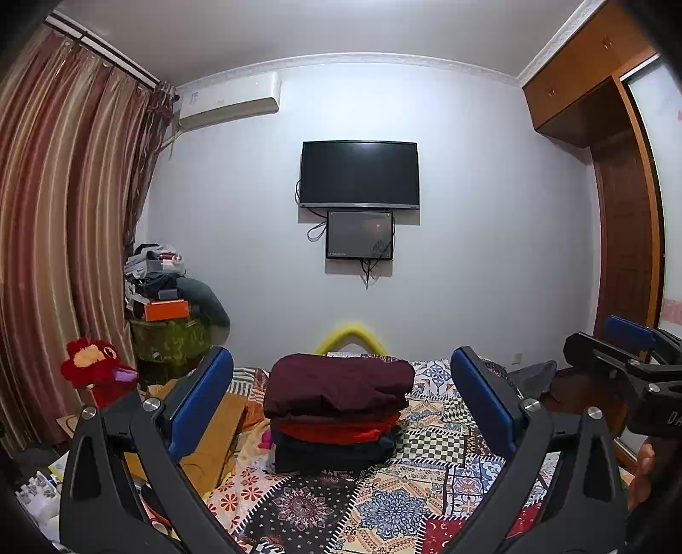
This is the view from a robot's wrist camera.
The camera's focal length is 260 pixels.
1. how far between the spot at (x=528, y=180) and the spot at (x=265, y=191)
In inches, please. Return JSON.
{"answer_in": 74.1}
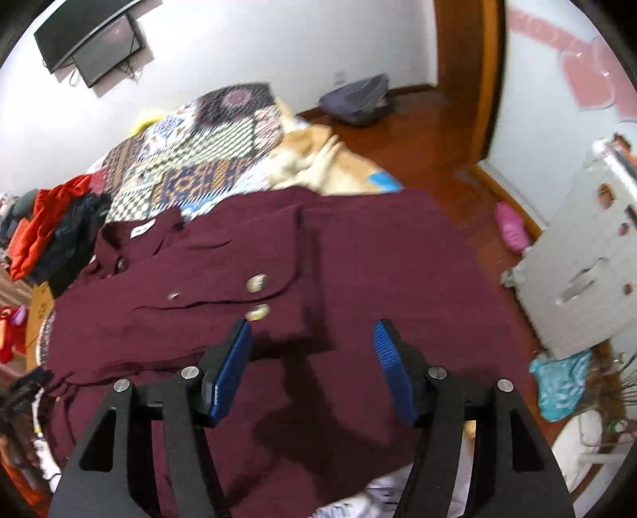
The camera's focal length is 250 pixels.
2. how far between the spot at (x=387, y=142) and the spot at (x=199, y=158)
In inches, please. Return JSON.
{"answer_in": 42.3}
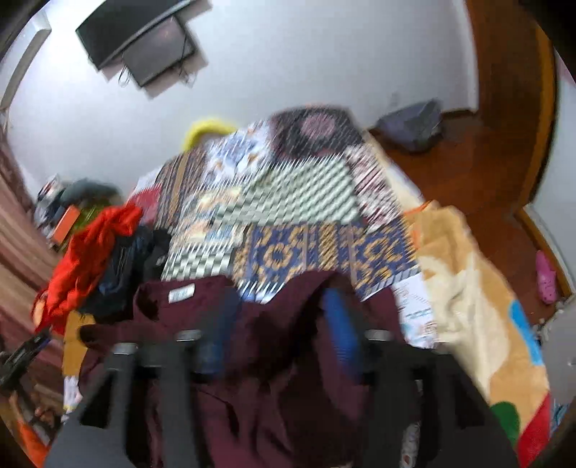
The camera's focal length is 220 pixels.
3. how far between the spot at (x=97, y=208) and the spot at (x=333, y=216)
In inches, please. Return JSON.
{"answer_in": 67.8}
